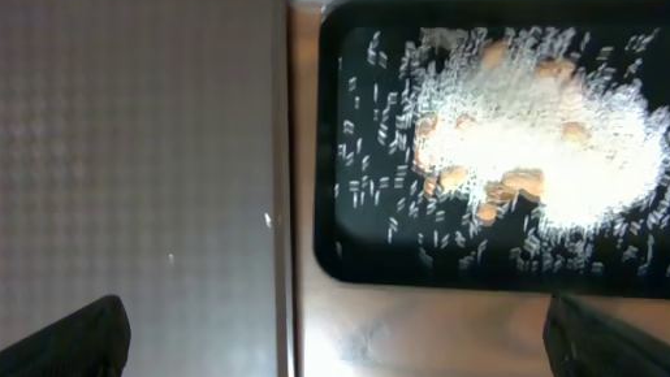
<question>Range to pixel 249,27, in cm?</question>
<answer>around 31 cm</answer>
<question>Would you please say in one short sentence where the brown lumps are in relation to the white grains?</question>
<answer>The brown lumps are in among the white grains, some of them partly covered.</answer>
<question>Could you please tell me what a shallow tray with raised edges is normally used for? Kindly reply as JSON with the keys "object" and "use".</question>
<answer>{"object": "tray", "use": "holding or carrying loose items and keeping them from spilling"}</answer>
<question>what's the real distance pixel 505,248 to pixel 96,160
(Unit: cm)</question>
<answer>around 31 cm</answer>
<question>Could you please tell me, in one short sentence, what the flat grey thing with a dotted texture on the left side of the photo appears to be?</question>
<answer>It appears to be a grey textured baking sheet or tray.</answer>
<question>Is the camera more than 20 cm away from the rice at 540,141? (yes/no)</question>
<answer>yes</answer>
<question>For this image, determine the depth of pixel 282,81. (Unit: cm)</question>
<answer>around 31 cm</answer>
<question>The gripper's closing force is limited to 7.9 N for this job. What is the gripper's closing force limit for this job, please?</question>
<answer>7.9 N</answer>
